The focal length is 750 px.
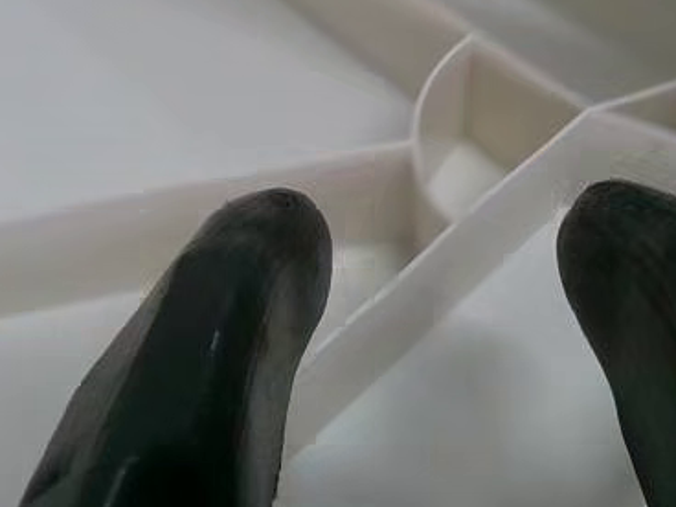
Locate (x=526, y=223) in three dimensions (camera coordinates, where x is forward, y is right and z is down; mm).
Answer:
(138, 35, -6)

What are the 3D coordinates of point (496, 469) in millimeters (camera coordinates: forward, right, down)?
(124, 26, 35)

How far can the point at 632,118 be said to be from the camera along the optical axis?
0.495 ft

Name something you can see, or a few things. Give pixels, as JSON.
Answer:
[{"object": "underside", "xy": [395, 309]}]

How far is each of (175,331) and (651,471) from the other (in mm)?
49

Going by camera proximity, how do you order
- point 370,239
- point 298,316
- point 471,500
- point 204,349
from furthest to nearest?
point 370,239
point 471,500
point 298,316
point 204,349

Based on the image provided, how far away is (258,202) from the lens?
0.288ft

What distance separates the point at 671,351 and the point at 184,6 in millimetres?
167

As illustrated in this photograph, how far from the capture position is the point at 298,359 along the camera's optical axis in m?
0.09

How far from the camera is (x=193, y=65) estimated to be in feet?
0.62

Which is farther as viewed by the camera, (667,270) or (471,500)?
(471,500)

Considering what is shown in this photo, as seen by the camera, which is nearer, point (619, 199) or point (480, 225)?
point (619, 199)

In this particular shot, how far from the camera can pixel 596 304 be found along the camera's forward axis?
8.5 cm

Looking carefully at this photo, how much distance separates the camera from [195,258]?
7.5 cm

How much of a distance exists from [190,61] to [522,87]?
3.34 inches

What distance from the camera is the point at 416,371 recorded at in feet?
0.45

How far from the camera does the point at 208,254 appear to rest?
2.97 inches

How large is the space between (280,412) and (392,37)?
0.12 m
